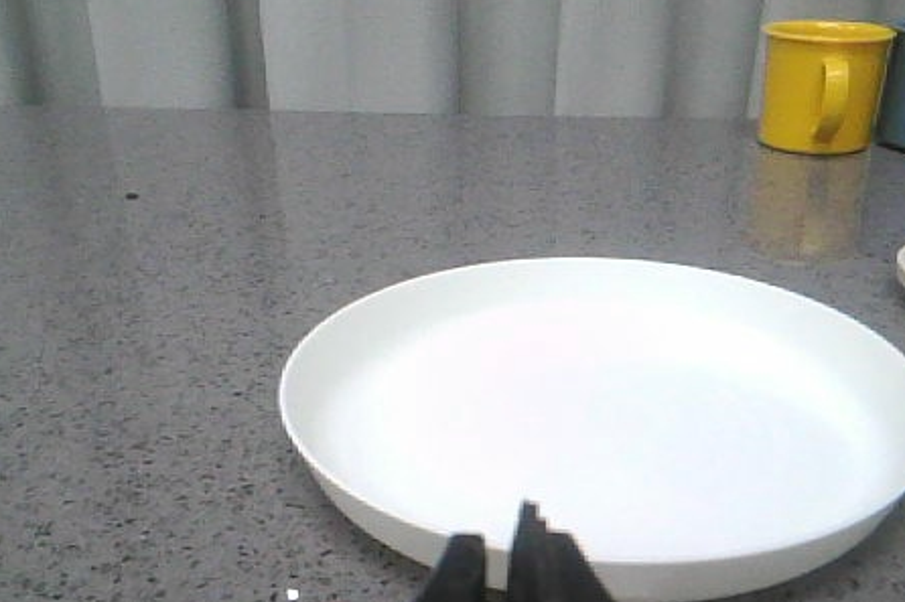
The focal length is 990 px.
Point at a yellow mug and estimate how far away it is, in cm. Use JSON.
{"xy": [826, 65], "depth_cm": 56.6}
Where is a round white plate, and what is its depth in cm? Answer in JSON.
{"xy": [701, 422], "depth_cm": 30.3}
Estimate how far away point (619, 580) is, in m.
0.212
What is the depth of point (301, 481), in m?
0.273
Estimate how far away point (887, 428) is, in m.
0.283
